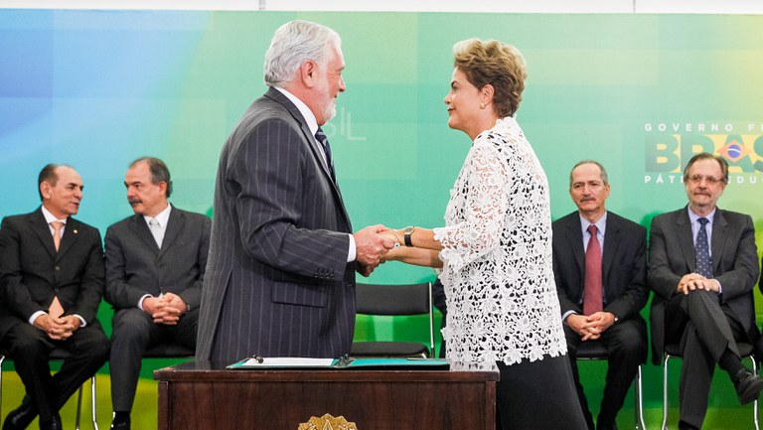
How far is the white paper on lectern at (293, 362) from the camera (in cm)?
220.7
